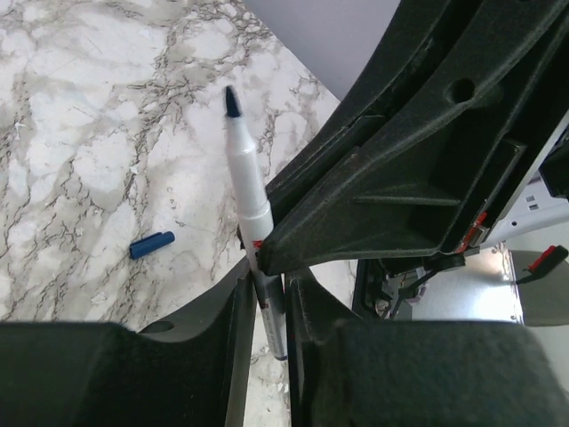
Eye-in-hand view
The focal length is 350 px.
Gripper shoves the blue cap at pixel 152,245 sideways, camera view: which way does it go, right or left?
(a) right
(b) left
(b) left
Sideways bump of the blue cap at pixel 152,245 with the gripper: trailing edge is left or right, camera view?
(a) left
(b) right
(b) right
